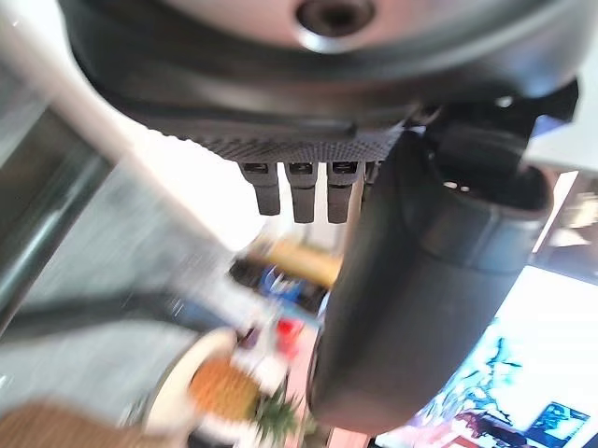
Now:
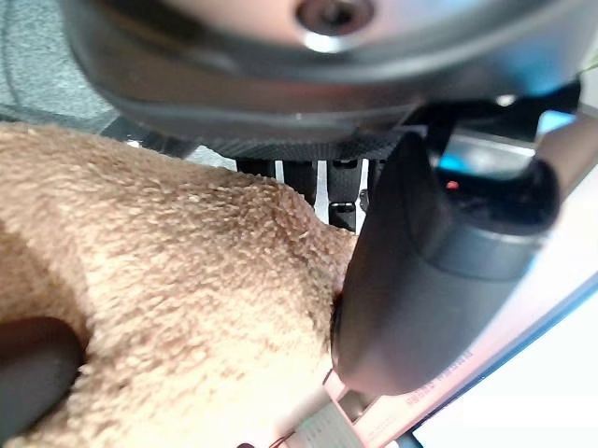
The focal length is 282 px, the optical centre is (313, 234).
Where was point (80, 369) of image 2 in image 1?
out of view
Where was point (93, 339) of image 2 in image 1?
out of view
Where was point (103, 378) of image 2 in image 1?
out of view
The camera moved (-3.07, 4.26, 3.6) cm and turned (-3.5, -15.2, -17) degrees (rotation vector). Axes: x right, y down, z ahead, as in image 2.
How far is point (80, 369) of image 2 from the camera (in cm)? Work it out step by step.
Match in image 1: out of view, so can't triangulate
Estimated depth ≈ 7.1 cm
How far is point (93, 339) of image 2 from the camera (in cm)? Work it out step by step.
Match in image 1: out of view, so can't triangulate
Estimated depth ≈ 7.6 cm
